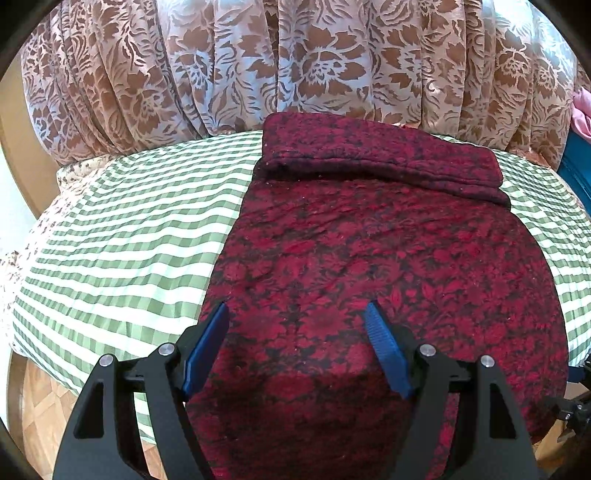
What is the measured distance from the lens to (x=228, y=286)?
16.7 cm

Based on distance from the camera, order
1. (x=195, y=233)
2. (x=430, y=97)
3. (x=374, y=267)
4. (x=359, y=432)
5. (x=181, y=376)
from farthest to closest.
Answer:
(x=430, y=97), (x=195, y=233), (x=374, y=267), (x=359, y=432), (x=181, y=376)

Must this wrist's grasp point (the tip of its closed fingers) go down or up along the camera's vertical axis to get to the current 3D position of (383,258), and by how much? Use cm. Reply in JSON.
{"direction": "up", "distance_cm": 2.6}

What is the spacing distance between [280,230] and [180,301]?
111 millimetres

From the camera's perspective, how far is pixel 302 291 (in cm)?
16.4

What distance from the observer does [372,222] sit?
212 millimetres

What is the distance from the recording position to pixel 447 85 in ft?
1.045

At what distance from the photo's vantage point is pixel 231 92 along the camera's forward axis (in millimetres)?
413

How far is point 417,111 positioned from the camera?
426mm

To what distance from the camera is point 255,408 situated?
0.365 feet

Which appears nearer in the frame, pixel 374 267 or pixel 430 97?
pixel 374 267

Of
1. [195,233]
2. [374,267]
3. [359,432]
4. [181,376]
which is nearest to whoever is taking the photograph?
[181,376]

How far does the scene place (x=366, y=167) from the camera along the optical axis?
0.853ft

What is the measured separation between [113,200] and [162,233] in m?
0.252

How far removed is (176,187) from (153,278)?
19.8 centimetres

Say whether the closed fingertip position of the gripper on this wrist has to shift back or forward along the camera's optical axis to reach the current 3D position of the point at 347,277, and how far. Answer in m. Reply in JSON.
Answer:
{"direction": "forward", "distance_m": 0.038}

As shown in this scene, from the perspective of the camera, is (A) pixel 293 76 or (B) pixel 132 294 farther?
(A) pixel 293 76

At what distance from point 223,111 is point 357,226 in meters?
0.462

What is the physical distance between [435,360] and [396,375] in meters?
0.015

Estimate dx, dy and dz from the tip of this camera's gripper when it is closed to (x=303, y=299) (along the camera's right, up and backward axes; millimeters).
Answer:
(6, -2, -28)

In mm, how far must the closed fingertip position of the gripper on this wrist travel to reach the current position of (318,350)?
34

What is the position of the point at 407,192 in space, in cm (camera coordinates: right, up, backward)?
(14.0, 6.8, -25.3)

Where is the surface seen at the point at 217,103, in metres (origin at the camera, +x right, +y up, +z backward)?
(-0.182, 0.337, -0.433)

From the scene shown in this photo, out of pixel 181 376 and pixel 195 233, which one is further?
pixel 195 233

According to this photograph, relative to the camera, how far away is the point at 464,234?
0.651 ft

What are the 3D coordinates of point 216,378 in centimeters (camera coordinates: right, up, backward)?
(-5.0, -8.4, -12.1)
